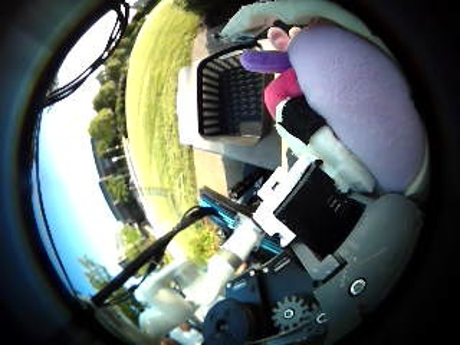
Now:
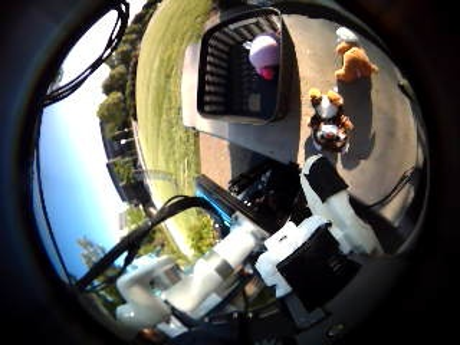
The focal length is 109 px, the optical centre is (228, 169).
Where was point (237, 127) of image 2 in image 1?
[231, 144]
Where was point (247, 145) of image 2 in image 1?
[240, 158]
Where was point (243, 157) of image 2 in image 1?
[236, 169]
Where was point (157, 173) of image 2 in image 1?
[152, 189]
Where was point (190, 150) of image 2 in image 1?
[184, 165]
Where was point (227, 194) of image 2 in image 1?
[228, 201]
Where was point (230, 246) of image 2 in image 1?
[236, 243]
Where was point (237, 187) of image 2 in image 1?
[236, 193]
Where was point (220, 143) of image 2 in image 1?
[214, 157]
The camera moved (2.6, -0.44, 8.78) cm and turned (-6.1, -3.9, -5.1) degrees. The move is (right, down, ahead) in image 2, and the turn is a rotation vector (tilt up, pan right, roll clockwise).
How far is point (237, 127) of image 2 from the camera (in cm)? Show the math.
In image 1: (231, 144)
Lens distortion: small
Without the rotation = (231, 144) rotated by (6.1, 3.9, 5.1) degrees = (241, 132)
Shift in y = 132 - 127 = 5 px, too small to triangulate
Depth by eye ≈ 45.6 cm
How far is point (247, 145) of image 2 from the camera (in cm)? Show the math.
In image 1: (240, 158)
Lens distortion: small
Without the rotation = (240, 158) rotated by (6.1, 3.9, 5.1) degrees = (249, 147)
Shift in x = 249 - 247 = 2 px, too small to triangulate
Depth by eye ≈ 46.0 cm
